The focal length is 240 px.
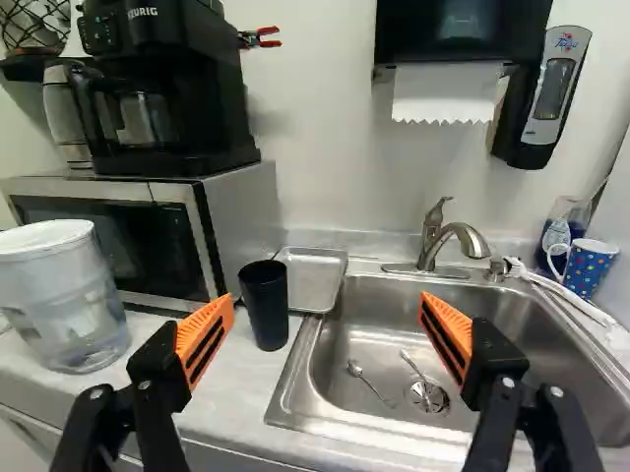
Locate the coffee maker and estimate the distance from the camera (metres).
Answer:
[162,88], 0.483 metres

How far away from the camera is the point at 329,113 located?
686mm

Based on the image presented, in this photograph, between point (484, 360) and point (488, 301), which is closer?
point (484, 360)

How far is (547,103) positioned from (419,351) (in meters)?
0.703

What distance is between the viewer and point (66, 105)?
0.507 m

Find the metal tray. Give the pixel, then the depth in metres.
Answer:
(313,278), 0.691 metres

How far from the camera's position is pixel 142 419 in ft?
0.297

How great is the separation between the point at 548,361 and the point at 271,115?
974 mm

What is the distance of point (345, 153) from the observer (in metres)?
0.726

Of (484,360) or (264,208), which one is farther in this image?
(264,208)

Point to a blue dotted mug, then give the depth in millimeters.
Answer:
(592, 267), 555 millimeters

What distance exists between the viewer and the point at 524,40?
389mm

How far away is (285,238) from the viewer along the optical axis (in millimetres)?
854

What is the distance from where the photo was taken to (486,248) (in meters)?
0.465

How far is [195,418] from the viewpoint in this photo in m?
0.365

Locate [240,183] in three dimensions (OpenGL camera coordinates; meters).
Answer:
(-0.189, 0.147, -0.535)

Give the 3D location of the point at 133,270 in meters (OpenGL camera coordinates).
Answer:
(-0.423, -0.051, -0.519)

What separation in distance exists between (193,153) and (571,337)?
920 mm

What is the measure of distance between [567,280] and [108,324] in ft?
3.497

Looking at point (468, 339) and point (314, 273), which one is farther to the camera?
point (314, 273)
